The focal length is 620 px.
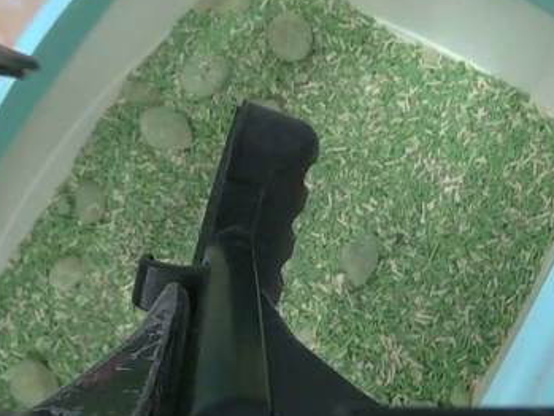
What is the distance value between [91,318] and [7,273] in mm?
65

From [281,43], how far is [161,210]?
0.140 m

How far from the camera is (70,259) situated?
1.348 ft

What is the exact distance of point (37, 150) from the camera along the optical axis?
391 millimetres

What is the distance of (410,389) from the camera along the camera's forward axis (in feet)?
1.224

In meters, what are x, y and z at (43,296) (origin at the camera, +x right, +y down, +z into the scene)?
(-0.157, 0.059, 0.409)

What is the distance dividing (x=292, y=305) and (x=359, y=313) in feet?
0.137

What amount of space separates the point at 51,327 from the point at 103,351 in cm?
3.9

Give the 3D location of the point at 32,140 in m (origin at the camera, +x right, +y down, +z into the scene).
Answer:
(-0.154, -0.042, 0.382)

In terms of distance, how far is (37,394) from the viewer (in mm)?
386

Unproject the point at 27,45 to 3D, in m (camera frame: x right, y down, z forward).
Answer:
(-0.124, -0.081, 0.302)

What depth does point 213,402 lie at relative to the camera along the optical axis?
83mm

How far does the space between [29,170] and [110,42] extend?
0.099m

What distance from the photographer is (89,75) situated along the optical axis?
1.320 ft

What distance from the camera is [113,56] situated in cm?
41.3

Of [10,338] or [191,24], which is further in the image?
[191,24]

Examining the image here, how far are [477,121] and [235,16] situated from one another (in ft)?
0.586

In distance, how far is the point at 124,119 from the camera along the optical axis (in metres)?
0.424

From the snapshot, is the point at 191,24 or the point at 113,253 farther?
the point at 191,24

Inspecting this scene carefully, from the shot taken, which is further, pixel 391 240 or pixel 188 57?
pixel 188 57

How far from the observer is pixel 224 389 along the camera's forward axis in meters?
0.086
